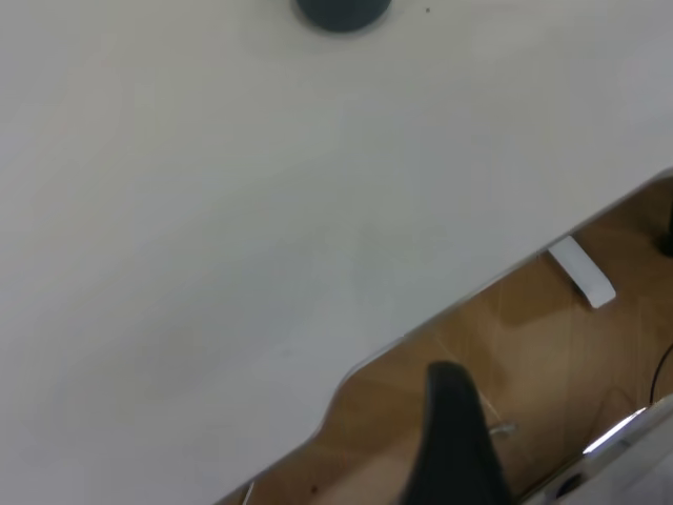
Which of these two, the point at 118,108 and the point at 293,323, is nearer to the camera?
the point at 293,323

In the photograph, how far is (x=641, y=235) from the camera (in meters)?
1.74

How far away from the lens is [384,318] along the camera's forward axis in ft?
1.62

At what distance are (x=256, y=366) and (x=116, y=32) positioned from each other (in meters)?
0.34

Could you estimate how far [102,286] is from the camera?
497mm

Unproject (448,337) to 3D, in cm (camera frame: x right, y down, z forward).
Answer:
(26.0, 19.2, 160.4)

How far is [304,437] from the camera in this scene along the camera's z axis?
0.46 meters

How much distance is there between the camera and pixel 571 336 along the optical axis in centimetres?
162.4

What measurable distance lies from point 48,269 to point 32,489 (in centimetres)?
16.1

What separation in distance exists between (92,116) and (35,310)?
175 mm

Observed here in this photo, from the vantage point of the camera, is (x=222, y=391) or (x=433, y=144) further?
(x=433, y=144)

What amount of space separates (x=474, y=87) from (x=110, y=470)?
1.407 ft

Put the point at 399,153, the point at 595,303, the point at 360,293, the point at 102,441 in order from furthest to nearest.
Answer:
the point at 595,303
the point at 399,153
the point at 360,293
the point at 102,441

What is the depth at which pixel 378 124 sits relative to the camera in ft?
1.84

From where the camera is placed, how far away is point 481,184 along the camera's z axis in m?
0.54

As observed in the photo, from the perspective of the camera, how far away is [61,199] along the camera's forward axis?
523mm

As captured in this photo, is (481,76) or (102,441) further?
(481,76)

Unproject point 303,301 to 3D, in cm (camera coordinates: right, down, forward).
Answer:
(-3.1, 3.2, 49.8)

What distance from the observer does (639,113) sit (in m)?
0.57

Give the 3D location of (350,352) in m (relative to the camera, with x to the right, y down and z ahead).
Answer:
(0.005, 0.070, 0.484)

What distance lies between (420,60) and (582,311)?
122.9cm

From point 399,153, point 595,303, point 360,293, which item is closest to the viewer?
point 360,293

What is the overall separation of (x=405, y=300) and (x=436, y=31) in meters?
0.27
